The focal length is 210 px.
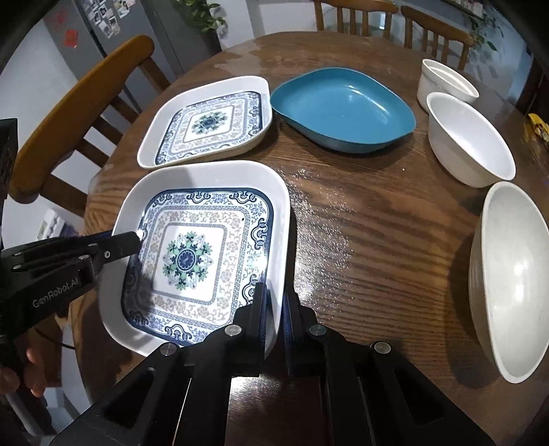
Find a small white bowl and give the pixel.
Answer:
(446, 81)

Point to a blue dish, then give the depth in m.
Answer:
[343, 106], 0.188 m

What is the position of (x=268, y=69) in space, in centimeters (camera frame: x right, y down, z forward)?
(-0.6, -25.5, 25.4)

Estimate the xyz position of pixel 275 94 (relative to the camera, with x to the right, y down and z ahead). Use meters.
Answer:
(0.003, -0.144, 0.183)

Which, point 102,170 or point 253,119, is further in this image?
point 102,170

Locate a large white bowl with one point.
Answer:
[508,274]

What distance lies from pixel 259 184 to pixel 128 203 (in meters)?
0.12

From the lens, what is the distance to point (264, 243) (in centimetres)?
14.2

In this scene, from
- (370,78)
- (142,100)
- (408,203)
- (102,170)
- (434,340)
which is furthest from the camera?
(142,100)

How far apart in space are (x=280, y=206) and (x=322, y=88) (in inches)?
6.54

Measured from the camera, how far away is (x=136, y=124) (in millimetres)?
254

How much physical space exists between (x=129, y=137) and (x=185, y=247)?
23.7 centimetres

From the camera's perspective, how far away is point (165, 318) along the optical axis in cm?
13.1

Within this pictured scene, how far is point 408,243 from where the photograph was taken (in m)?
0.13

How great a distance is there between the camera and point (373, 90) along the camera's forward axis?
6.96 inches

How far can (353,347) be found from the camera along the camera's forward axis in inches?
2.81

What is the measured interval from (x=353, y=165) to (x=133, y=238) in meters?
0.19

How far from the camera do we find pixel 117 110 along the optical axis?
0.986 ft

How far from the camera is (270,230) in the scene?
0.473 ft

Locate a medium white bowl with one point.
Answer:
(470, 137)

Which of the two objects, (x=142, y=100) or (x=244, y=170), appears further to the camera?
(x=142, y=100)
